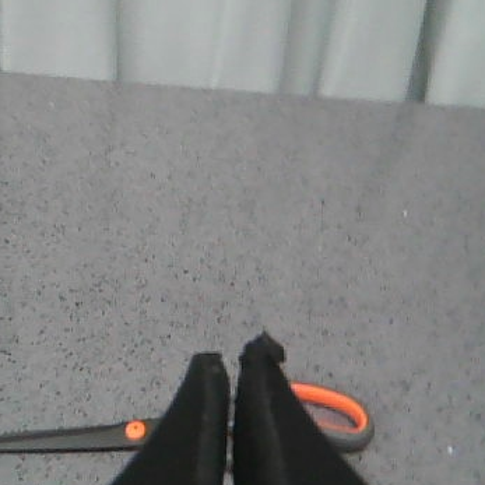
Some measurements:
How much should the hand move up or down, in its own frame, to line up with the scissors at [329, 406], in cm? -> down by 15.8
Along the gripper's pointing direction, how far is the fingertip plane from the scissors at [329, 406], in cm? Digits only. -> 21.2
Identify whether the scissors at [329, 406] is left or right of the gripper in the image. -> right
